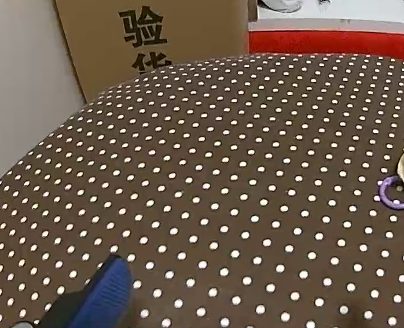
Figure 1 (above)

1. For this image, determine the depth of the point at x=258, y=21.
Around 112.9 cm
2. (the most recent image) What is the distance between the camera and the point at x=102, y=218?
Around 20.3 cm
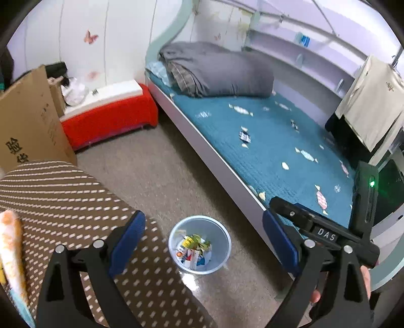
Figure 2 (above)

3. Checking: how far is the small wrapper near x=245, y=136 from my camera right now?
Around 76.0 cm
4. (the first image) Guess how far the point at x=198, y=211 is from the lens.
Around 19.7 cm
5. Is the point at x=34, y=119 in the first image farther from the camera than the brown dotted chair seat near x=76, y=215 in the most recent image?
Yes
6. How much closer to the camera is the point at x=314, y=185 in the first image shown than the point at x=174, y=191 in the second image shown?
78.4 cm
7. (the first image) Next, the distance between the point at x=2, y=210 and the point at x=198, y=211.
Around 14.0 cm
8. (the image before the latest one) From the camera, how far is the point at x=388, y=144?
Around 21.3 cm
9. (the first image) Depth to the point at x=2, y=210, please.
Around 22.0 cm
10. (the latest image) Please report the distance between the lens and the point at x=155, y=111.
Around 118.6 cm
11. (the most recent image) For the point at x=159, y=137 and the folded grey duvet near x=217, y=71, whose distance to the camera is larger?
The point at x=159, y=137
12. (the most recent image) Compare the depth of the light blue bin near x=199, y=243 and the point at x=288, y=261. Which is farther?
The light blue bin near x=199, y=243
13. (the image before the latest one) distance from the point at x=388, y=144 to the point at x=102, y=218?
Around 18.7 cm
